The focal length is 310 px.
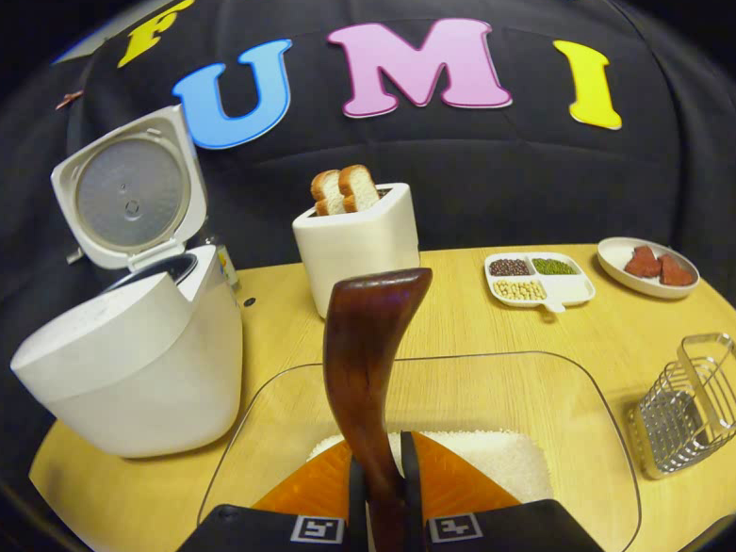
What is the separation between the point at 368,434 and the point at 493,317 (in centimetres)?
30.1

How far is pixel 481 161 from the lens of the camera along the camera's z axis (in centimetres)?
57.1

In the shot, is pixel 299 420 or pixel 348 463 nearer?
pixel 348 463

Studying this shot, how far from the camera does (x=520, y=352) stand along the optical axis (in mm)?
284

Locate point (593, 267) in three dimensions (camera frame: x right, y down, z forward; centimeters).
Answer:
(37.9, -2.6, 40.8)

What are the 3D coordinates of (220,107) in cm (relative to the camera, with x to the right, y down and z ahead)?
(-35.6, -46.5, 55.0)

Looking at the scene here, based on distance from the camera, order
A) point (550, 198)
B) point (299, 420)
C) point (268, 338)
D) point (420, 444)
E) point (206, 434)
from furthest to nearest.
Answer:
point (550, 198) > point (268, 338) > point (299, 420) > point (206, 434) > point (420, 444)

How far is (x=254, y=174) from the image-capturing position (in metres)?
0.64

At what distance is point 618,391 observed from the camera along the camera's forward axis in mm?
195

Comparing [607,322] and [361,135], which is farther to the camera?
[361,135]

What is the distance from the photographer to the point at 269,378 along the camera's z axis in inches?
13.09

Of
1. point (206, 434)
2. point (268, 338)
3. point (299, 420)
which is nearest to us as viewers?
point (206, 434)

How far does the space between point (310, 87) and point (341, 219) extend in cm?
45.8

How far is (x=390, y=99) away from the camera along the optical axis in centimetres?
53.4

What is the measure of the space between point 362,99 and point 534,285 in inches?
20.93

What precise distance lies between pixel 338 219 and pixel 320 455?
284 mm

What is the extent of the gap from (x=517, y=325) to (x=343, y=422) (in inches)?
11.78

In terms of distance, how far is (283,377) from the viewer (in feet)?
1.08

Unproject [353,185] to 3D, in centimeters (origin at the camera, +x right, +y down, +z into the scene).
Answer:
(-1.8, -12.9, 36.1)

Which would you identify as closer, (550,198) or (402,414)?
(402,414)

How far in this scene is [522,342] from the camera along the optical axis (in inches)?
11.71

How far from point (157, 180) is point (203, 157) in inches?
13.18

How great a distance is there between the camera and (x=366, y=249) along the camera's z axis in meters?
0.34
